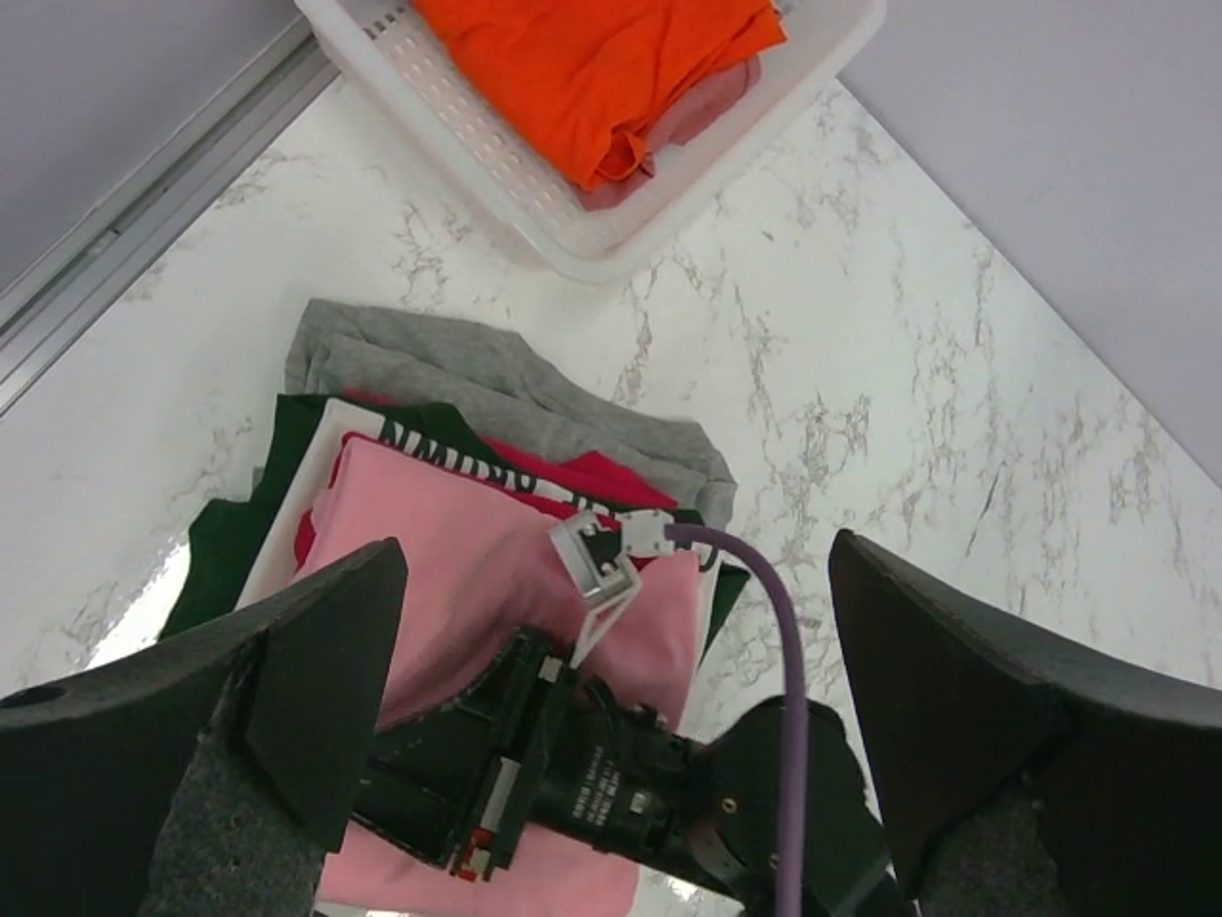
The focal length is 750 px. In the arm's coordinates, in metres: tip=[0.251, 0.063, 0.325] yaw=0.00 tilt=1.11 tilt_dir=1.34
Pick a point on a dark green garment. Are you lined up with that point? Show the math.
Dark green garment: at (226, 535)
Where the gripper would land if lowered vertically: (428, 578)
Gap right in the picture ≈ -0.088 m
Gap up in the picture ≈ 0.022 m
Picture right, in the arm's axes = (cos(yaw), sin(yaw)) = (cos(0.00), sin(0.00)) = (1.000, 0.000)
Picture up, in the arm's axes = (-sin(yaw), cos(yaw)) = (0.000, 1.000)
Move = gap right × picture right + gap up × picture up = -0.088 × (1.000, 0.000) + 0.022 × (0.000, 1.000) = (-0.088, 0.022) m
New position = tip + move = (0.251, 0.063) + (-0.088, 0.022) = (0.163, 0.085) m
Distance to move = √((-0.088)² + 0.022²) = 0.091 m
Lined up (within 0.02 m)? 0.091 ≥ 0.02, so no
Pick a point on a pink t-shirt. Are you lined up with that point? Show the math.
Pink t-shirt: at (485, 574)
Where the gripper would land if lowered vertically: (428, 578)
Gap right in the picture ≈ 0.026 m
Gap up in the picture ≈ 0.002 m
Picture right, in the arm's axes = (cos(yaw), sin(yaw)) = (cos(0.00), sin(0.00)) = (1.000, 0.000)
Picture up, in the arm's axes = (-sin(yaw), cos(yaw)) = (0.000, 1.000)
Move = gap right × picture right + gap up × picture up = 0.026 × (1.000, 0.000) + 0.002 × (0.000, 1.000) = (0.026, 0.002) m
New position = tip + move = (0.251, 0.063) + (0.026, 0.002) = (0.277, 0.065) m
Distance to move = √(0.026² + 0.002²) = 0.026 m
Lined up (within 0.02 m)? 0.026 ≥ 0.02, so no
